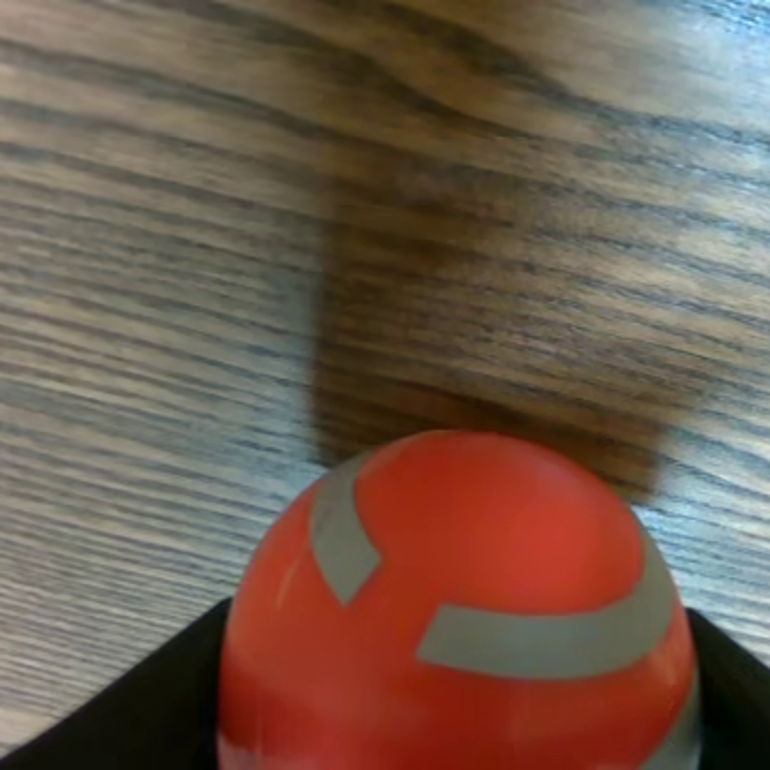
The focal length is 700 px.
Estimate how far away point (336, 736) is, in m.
0.06
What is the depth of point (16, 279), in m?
0.10
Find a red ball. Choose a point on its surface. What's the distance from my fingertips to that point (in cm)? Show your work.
Where the fingertips would meet: pixel (456, 633), depth ≈ 9.5 cm
Red ball: pixel (456, 623), depth ≈ 6.5 cm
Ahead = object depth - fingertip depth = 6.5 - 9.5 = -3.0 cm
Right of the fingertips ≈ 0.0 cm
Down from the fingertips ≈ -1.2 cm
Total distance = √(ahead² + right² + down²) = √((-3.0)² + 0.0² + (-1.2)²) = 3.2 cm
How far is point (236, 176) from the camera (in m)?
0.09
